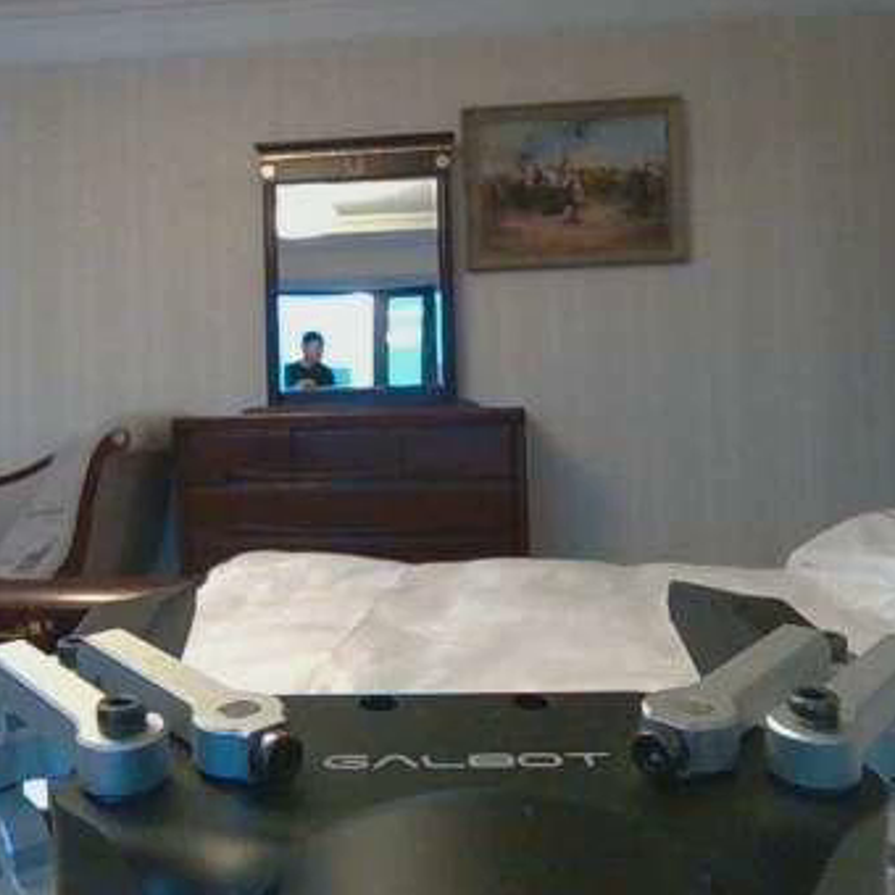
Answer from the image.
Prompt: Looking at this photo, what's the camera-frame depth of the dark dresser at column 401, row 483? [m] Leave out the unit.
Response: 3.291

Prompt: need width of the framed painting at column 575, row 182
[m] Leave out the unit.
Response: 0.780

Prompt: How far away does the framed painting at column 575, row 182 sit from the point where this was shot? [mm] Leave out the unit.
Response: 3745

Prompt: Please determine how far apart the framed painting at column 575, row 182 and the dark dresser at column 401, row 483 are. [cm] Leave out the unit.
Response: 129.5

